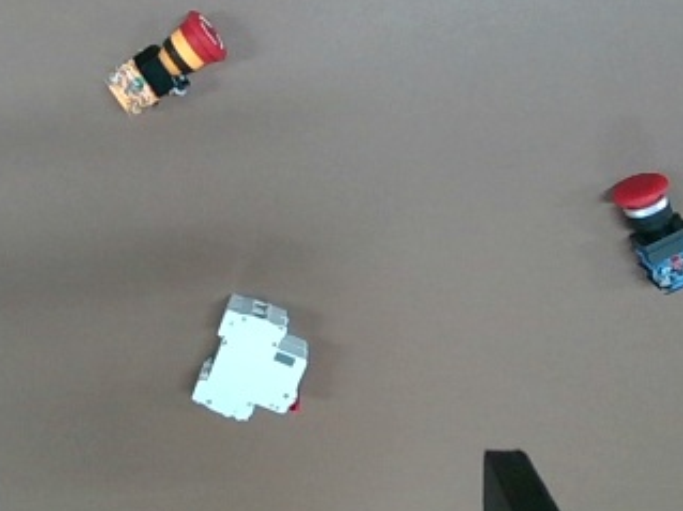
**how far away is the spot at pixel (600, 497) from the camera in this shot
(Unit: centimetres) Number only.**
66.3

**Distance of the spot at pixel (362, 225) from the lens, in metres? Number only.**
0.596

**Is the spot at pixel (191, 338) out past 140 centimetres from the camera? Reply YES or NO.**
NO.

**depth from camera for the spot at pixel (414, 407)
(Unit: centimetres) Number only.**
63.8

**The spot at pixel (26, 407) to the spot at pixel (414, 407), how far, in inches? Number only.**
11.5

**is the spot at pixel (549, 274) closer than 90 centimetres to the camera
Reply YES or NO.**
YES.

